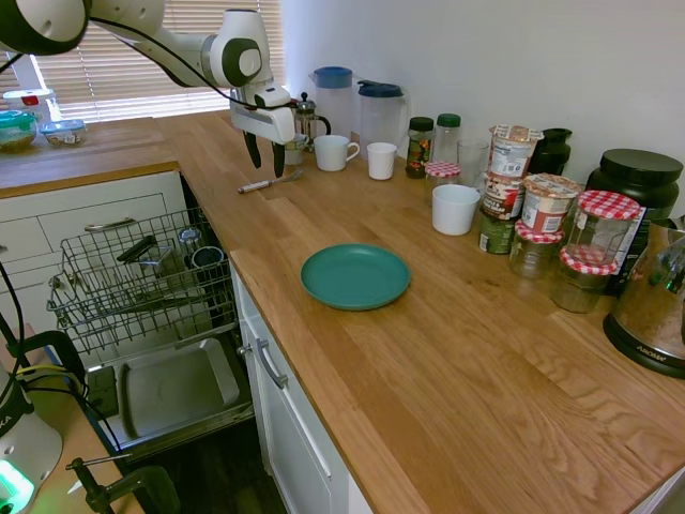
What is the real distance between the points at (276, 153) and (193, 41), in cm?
27.4
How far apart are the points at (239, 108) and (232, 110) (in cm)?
2.8
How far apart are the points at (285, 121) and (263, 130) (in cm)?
7.0
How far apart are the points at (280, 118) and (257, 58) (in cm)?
12.2
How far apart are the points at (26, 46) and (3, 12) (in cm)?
3.5
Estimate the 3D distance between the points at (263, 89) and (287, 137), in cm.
10.8
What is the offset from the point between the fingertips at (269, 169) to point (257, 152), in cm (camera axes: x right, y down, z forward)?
-3.0, -4.3, 0.2
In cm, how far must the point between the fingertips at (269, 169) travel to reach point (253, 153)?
5.6
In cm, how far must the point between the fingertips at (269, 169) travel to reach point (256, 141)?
7.3
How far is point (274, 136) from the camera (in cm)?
90.7
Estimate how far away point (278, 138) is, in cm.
89.8
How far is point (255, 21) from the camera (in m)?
0.81
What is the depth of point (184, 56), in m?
0.77
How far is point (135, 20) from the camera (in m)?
0.56
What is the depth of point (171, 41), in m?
0.77
